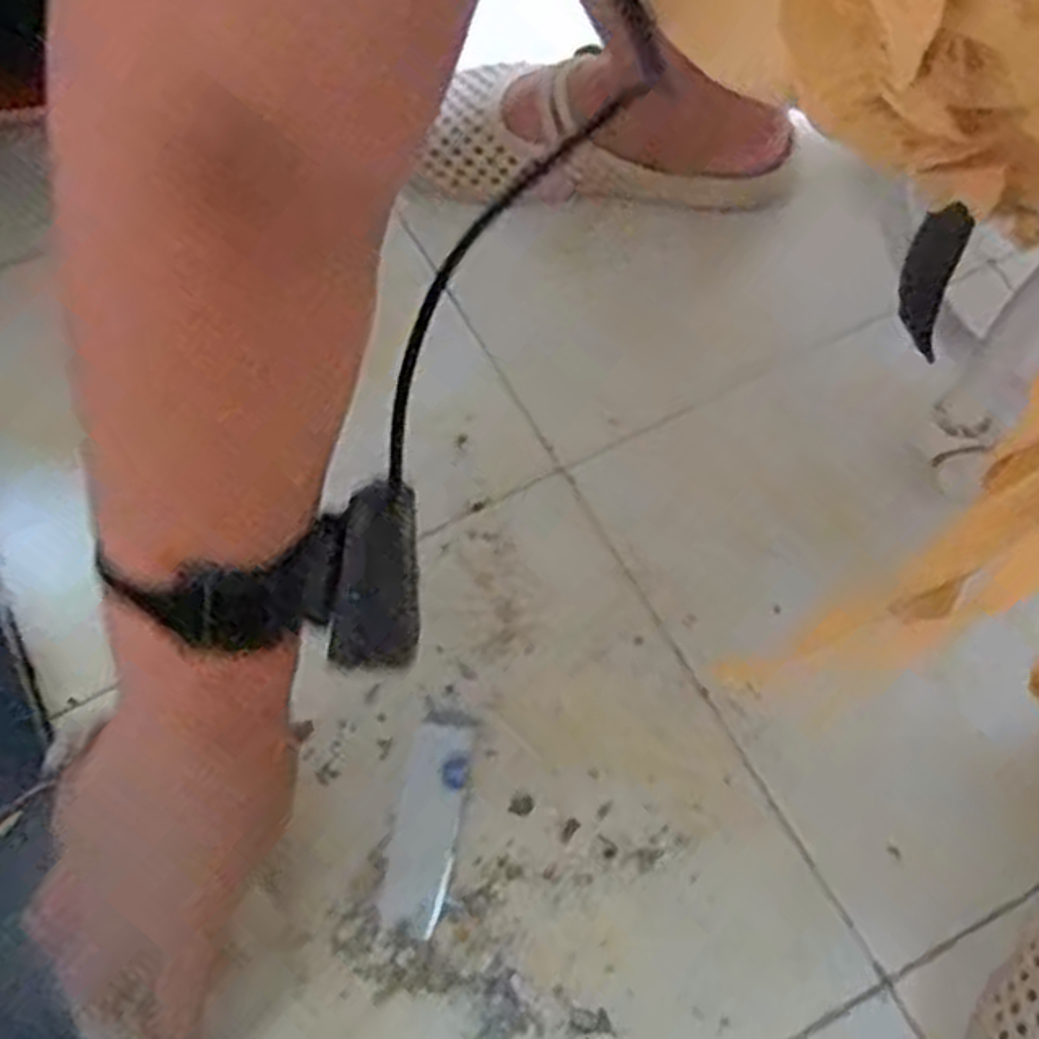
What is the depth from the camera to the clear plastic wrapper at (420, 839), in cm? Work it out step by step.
Edge pixels: (450, 710), (406, 933)
Real span parallel to the image plane ≈ 10.9 cm
Apparent span = √((450 − 406)² + (933 − 710)²) = 227 px
Focal length ≈ 1090 px
Depth = focal length × real span / apparent span = 1090 × 10.9 / 227 = 52.3 cm
